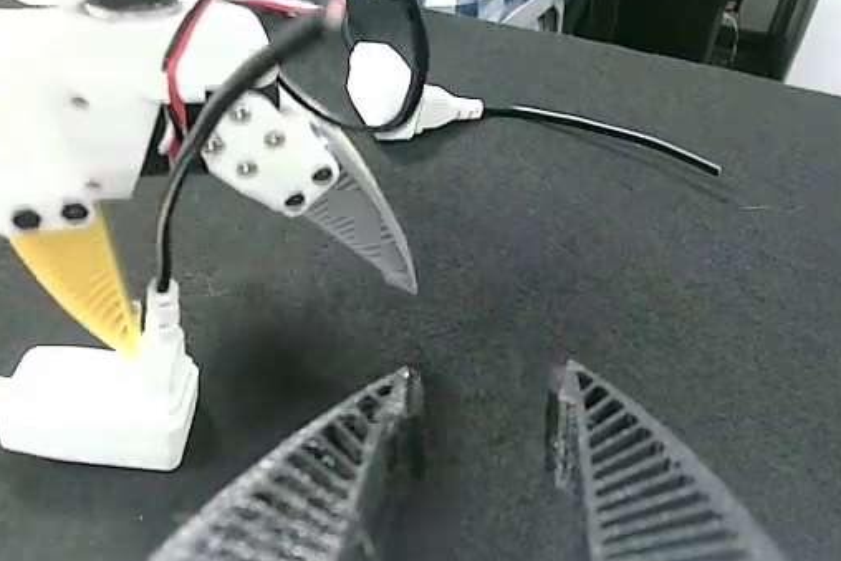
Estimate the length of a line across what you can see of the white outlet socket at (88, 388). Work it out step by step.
Real span ~ 3.3 cm
Edges: (86, 461), (90, 347)
Apparent span = sqrt((90 - 86)**2 + (461 - 347)**2) = 114 px
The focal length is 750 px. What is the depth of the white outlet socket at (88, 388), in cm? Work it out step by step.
Distance = focal length * real span / apparent span = 750 * 3.3 / 114 = 21.7 cm
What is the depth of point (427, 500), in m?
0.215
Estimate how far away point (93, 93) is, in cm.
16.3
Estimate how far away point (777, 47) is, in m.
1.654
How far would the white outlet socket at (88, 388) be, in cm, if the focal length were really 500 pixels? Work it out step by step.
Distance = focal length * real span / apparent span = 500 * 3.3 / 114 = 14.5 cm
